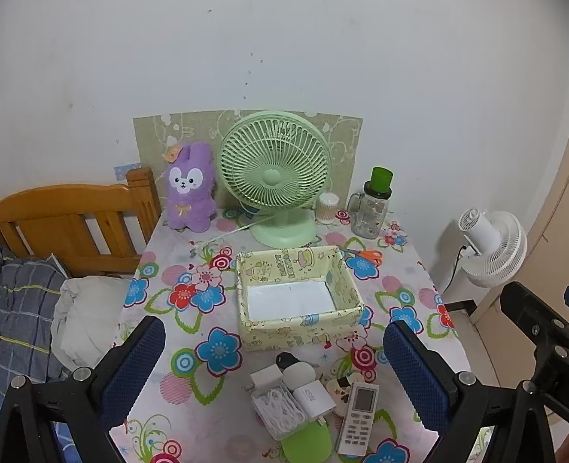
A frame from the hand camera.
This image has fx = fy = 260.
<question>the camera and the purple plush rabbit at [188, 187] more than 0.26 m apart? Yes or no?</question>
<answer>yes</answer>
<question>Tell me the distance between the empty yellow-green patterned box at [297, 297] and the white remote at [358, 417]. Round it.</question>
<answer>about 0.26 m</answer>
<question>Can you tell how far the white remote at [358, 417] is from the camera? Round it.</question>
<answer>about 0.31 m</answer>
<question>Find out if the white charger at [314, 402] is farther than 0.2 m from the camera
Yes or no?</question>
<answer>yes</answer>
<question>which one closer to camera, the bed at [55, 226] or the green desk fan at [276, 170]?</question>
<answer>the green desk fan</answer>
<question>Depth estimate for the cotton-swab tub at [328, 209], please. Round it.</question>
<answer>about 0.70 m</answer>
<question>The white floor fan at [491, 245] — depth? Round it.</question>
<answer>about 0.69 m</answer>
